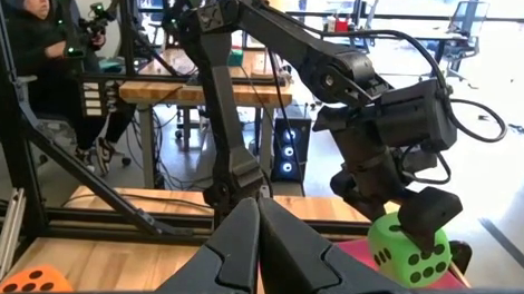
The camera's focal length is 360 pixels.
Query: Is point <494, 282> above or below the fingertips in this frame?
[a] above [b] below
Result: [b]
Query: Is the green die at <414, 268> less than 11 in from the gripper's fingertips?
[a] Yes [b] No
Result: [b]
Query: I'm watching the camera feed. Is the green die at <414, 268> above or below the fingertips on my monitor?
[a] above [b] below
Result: [b]
